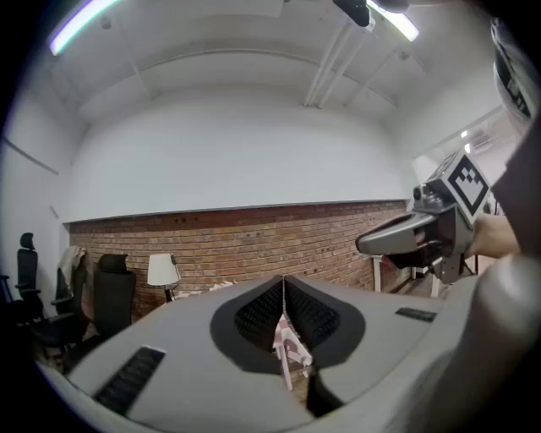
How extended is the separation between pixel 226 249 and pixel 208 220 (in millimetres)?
286

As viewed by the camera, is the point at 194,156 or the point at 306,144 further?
the point at 306,144

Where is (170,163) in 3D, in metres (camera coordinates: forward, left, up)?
(0.860, 0.893, 0.430)

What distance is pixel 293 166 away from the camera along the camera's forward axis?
108.5 centimetres

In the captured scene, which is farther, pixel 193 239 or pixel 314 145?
pixel 314 145

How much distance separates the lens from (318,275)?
3.604 feet

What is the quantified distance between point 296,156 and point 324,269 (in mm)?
1102

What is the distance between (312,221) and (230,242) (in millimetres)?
761

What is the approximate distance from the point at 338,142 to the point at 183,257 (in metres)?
1.936

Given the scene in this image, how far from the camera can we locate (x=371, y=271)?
123.7 cm

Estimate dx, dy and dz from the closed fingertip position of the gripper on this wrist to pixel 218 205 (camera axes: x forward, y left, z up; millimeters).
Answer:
(792, 433, 122)

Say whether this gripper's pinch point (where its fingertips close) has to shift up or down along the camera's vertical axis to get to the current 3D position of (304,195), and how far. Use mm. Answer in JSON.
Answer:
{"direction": "up", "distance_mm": 210}

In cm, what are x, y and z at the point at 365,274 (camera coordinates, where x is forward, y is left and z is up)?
(121.3, -104.1, -69.8)

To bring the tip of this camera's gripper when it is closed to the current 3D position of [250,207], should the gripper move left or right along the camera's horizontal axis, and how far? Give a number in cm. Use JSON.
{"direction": "left", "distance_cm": 20.2}

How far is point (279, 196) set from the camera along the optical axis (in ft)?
3.323

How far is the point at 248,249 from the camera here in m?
1.020

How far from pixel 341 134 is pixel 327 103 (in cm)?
60.5

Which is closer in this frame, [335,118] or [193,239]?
[193,239]

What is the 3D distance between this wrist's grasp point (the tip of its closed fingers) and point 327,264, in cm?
121.9

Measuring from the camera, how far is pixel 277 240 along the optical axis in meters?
1.083

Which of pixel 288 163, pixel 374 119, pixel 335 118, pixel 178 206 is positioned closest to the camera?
pixel 178 206

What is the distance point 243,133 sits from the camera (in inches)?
40.82

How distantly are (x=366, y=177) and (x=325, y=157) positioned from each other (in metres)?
0.576

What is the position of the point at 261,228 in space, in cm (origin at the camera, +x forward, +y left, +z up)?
(107.3, 11.8, -12.4)

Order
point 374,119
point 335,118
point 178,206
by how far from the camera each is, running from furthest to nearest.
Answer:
1. point 374,119
2. point 335,118
3. point 178,206

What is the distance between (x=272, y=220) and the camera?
3.625 feet

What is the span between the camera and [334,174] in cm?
116.7
